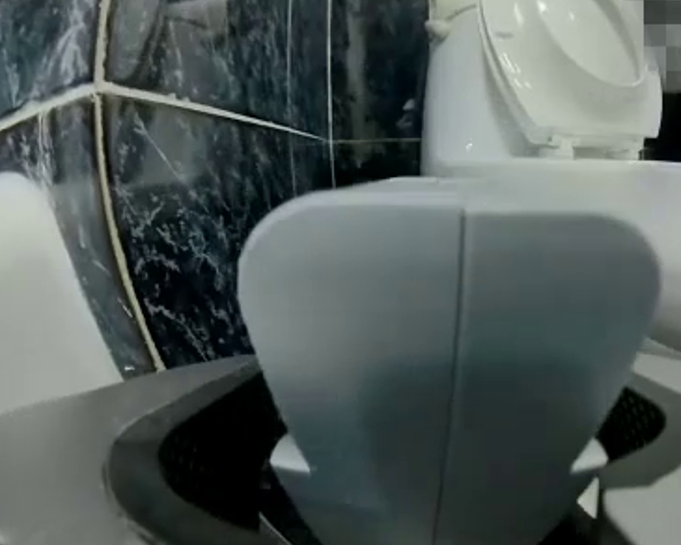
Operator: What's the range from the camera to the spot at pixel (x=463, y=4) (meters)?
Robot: 0.32
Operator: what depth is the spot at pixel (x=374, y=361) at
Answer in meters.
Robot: 0.07
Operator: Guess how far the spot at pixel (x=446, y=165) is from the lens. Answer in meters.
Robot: 0.40
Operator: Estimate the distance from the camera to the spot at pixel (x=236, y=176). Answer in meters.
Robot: 0.17
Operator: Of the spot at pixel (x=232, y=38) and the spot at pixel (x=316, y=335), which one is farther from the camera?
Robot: spot at pixel (x=232, y=38)
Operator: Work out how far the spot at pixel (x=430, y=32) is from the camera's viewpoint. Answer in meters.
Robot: 0.39
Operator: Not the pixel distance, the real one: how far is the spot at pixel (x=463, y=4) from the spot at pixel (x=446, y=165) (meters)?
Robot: 0.30
